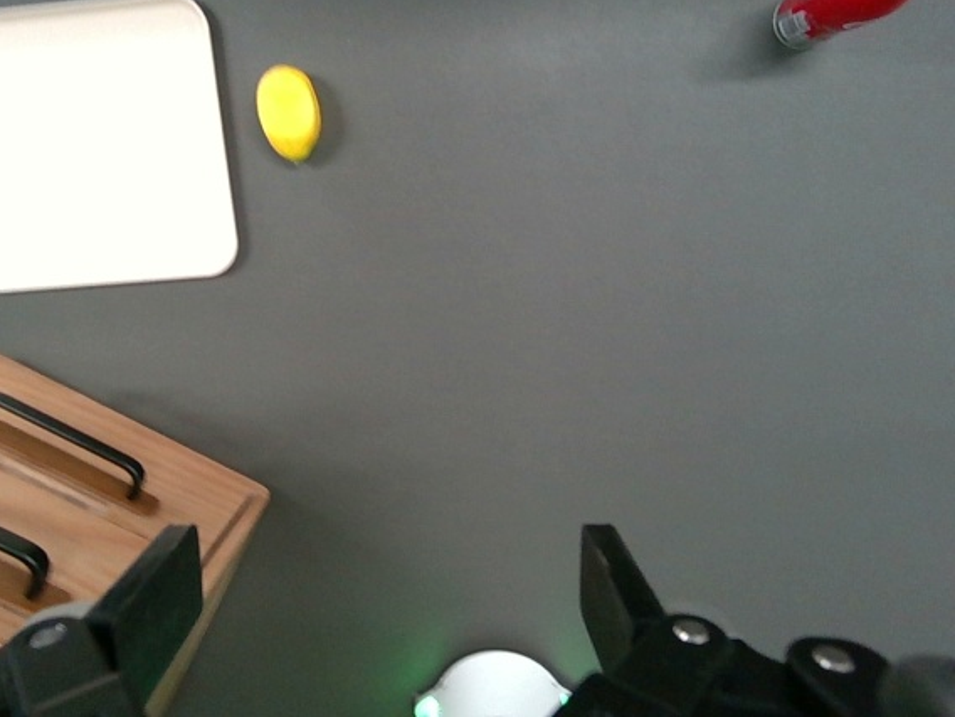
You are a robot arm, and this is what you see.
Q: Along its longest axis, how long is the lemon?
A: 0.089m
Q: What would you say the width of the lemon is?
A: 0.054m
